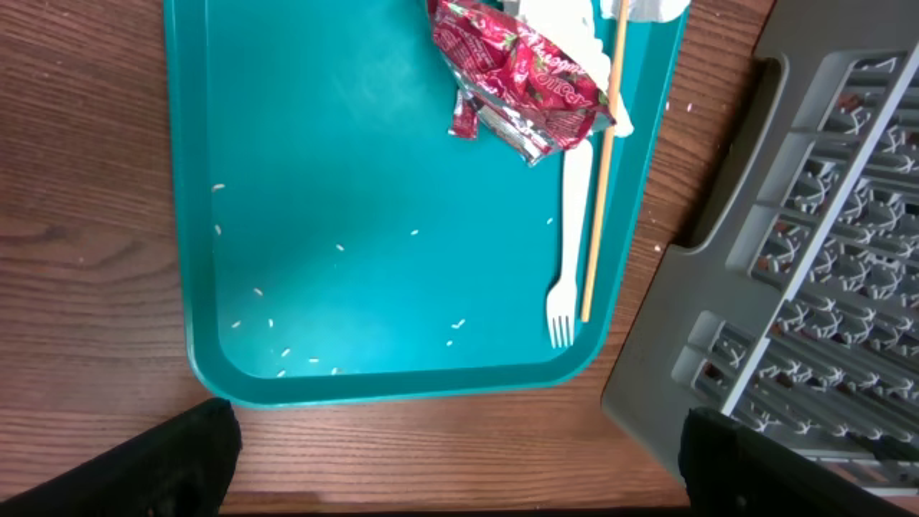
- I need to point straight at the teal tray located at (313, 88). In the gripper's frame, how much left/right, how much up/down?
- It's 8.4 cm left and 4.3 cm up.
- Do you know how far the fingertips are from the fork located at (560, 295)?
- About 27.6 cm.
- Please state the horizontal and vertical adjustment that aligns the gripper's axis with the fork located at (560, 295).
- It's 7.7 cm right and 11.1 cm down in the gripper's frame.
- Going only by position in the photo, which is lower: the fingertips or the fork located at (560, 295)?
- In the photo, the fingertips appear lower than the fork located at (560, 295).
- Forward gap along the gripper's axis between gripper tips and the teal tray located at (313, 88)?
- About 20.9 cm.
